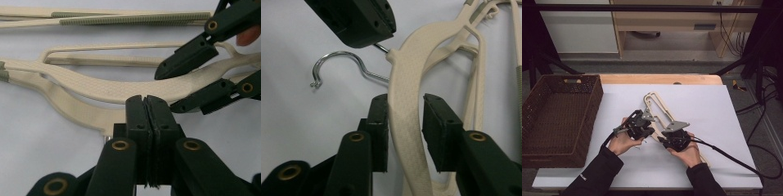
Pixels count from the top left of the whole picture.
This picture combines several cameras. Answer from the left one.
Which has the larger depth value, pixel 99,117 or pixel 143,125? pixel 99,117
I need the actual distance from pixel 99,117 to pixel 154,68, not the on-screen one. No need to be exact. 0.07 metres
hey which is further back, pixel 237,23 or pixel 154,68 pixel 154,68
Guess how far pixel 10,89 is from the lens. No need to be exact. 0.20 metres
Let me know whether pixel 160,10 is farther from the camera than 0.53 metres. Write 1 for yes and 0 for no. 0
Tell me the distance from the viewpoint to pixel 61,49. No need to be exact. 0.20 metres
